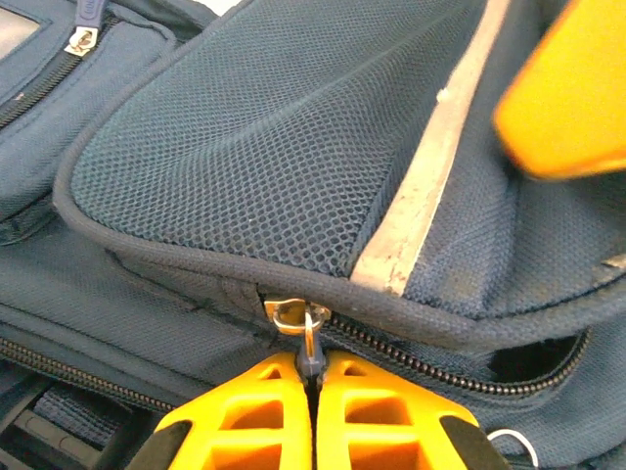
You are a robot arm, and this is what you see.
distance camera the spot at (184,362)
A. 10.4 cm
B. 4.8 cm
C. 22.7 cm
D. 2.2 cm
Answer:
A
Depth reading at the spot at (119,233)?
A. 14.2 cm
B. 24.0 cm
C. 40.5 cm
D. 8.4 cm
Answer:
D
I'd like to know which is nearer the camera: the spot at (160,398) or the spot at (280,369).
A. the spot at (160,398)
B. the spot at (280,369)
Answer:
B
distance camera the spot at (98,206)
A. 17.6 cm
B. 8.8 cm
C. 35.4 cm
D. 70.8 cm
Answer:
B
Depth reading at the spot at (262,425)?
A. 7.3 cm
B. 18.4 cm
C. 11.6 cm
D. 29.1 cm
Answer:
A
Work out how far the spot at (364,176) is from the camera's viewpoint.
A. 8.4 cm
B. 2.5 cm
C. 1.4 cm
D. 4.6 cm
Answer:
A
